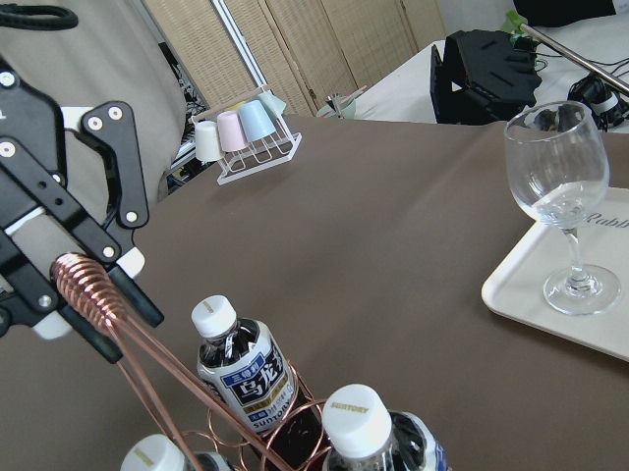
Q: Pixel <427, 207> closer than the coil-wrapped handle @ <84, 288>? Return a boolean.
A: false
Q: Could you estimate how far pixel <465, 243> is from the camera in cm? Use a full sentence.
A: The photo places pixel <465, 243> at a depth of 60.0 centimetres.
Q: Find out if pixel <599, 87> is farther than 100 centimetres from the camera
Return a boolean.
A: false
